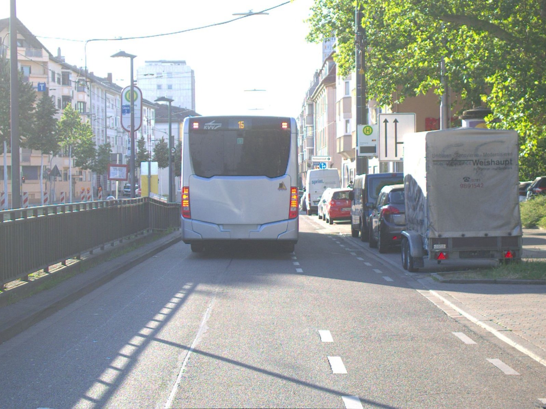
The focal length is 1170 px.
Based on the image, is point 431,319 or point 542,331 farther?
point 431,319

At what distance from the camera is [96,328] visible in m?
12.6

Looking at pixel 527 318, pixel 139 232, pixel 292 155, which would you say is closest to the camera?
pixel 527 318

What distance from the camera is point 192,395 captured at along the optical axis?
28.1ft

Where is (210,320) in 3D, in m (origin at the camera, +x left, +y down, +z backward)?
(0.73, 1.33, -13.48)

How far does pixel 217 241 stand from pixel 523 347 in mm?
13809

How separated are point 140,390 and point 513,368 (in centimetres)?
336

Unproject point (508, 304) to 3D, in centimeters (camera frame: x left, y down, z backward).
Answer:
(-307, 130, -1532)

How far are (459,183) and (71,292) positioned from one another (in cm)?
765

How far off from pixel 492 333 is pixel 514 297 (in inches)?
149

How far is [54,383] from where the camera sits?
9014 mm

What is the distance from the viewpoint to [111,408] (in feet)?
26.6

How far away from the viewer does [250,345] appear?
37.4 ft

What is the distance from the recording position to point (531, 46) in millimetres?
37919

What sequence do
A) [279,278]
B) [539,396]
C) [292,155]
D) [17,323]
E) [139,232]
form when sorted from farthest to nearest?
[139,232], [292,155], [279,278], [17,323], [539,396]

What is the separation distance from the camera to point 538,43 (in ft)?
124

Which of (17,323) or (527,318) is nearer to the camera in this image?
(17,323)

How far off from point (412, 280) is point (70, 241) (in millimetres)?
5798

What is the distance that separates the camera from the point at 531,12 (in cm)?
3615

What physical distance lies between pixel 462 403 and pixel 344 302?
7.40 m

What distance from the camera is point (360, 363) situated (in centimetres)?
1035

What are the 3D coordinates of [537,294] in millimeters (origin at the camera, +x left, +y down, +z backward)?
(-3729, 1265, -16533)

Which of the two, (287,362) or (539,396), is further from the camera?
(287,362)
